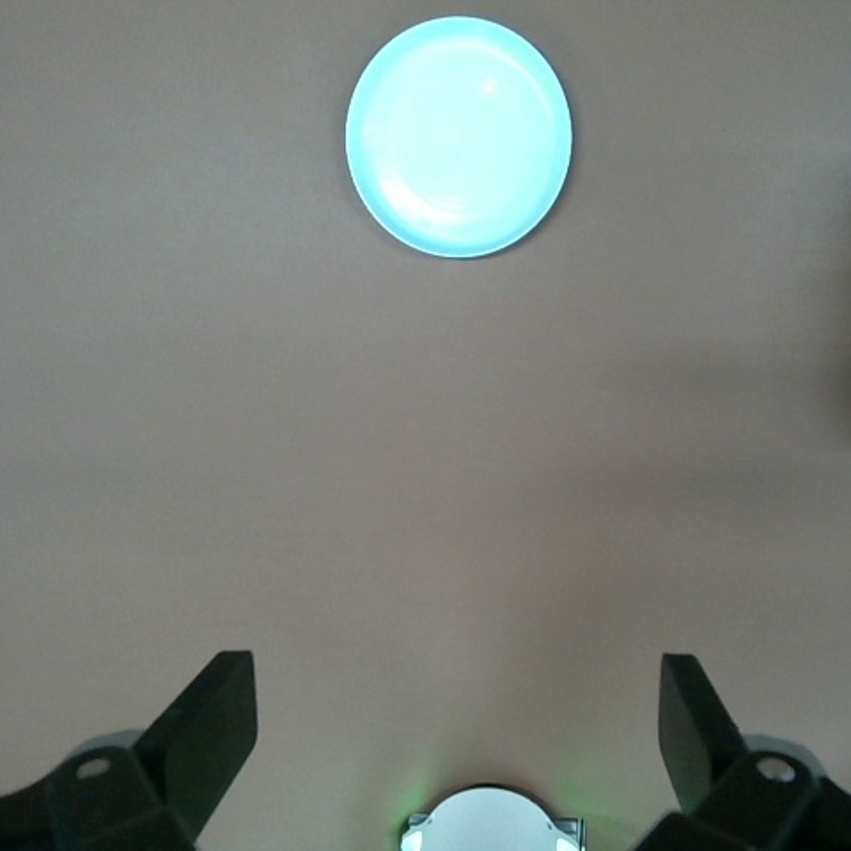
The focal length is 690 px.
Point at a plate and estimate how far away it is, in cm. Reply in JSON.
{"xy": [456, 128], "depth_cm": 56.7}
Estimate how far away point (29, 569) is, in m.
0.682
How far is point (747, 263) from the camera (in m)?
0.589
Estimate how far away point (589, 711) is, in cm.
69.3
